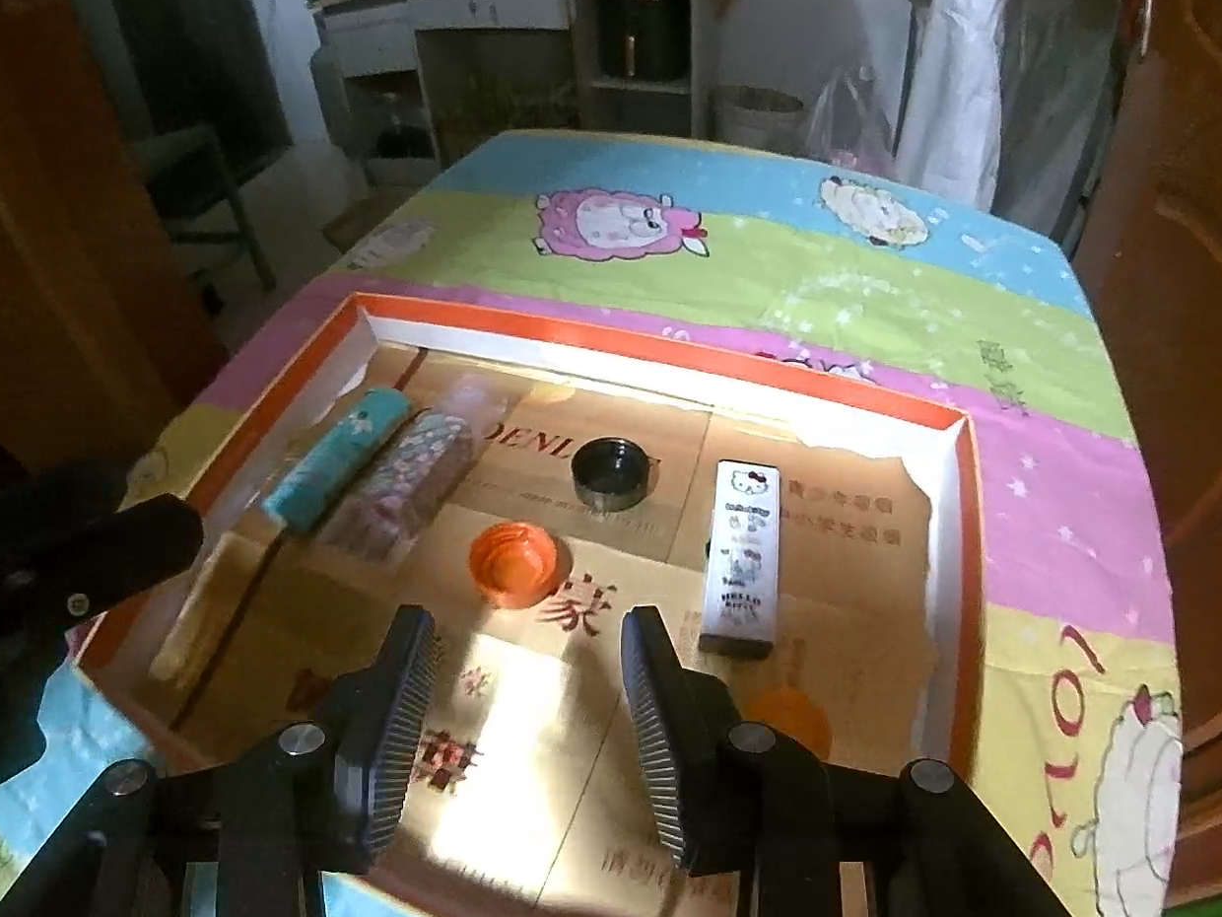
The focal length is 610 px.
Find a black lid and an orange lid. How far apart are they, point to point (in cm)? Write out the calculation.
Black lid: pixel (614, 470), depth ≈ 23.3 cm
Orange lid: pixel (512, 564), depth ≈ 21.2 cm
Difference in the image plane ≈ 5.0 cm
Depth difference = 23.3 - 21.2 = 2.1 cm
Total distance = sqrt(difference in the image plane^2 + depth difference^2) = sqrt(5.0^2 + 2.1^2) = 5.4 cm
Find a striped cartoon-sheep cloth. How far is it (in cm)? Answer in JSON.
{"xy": [742, 234], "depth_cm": 35.8}
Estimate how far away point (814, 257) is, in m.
0.336
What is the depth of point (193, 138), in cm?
119.5
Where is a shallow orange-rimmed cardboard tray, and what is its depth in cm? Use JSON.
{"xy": [964, 520], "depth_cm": 18.6}
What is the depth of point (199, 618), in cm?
22.0
